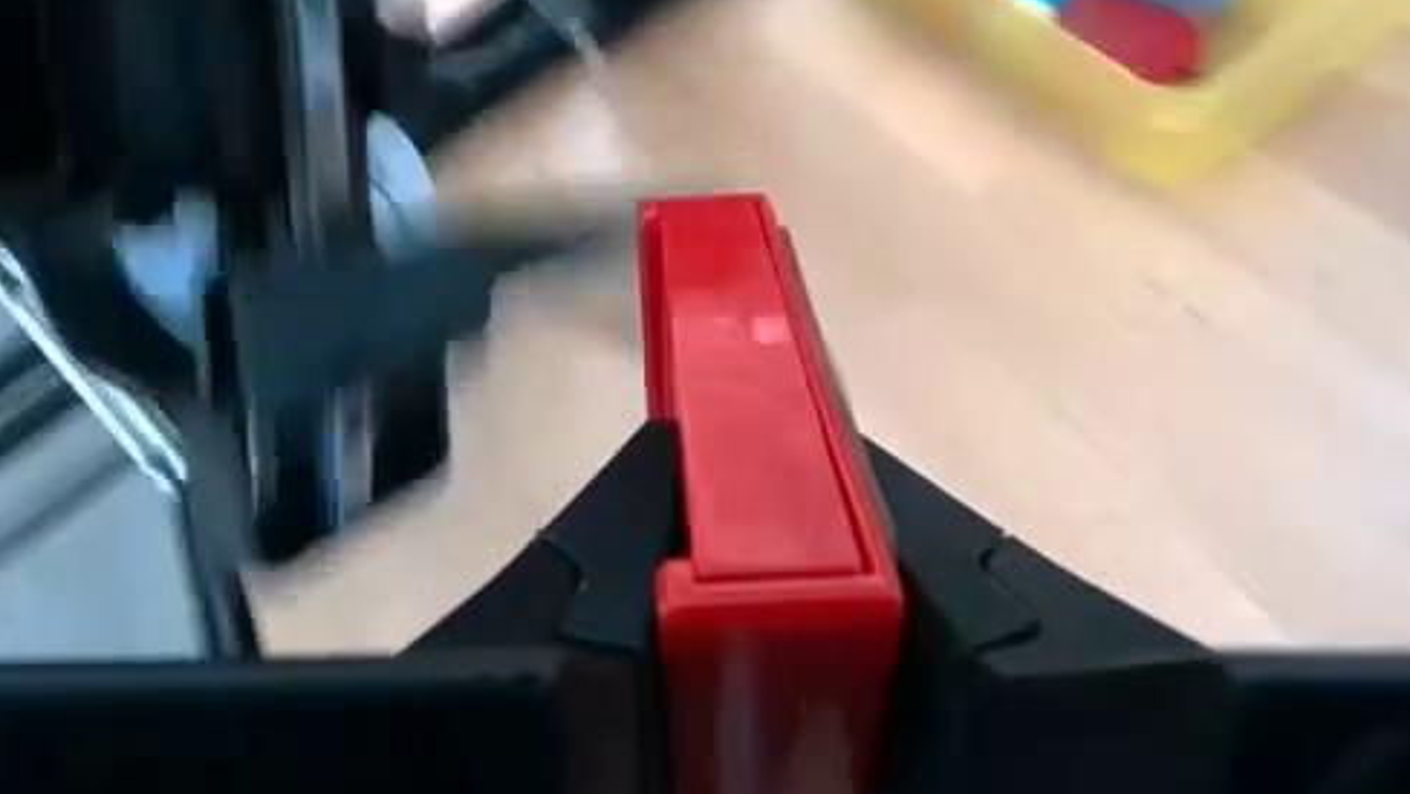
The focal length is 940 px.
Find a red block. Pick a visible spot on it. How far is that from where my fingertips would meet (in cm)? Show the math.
Where the fingertips would meet: at (754, 460), depth ~ 10.9 cm
Red block: at (1134, 30), depth ~ 40.3 cm
Forward = object depth - fingertip depth = 40.3 - 10.9 = 29.4 cm
Right of the fingertips ~ 19.2 cm
Down from the fingertips ~ -13.5 cm
Total distance = sqrt(forward**2 + right**2 + down**2) = sqrt(29.4**2 + 19.2**2 + (-13.5)**2) = 37.6 cm
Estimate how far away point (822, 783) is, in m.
0.075
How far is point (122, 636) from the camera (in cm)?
45.8
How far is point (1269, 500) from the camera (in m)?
0.314
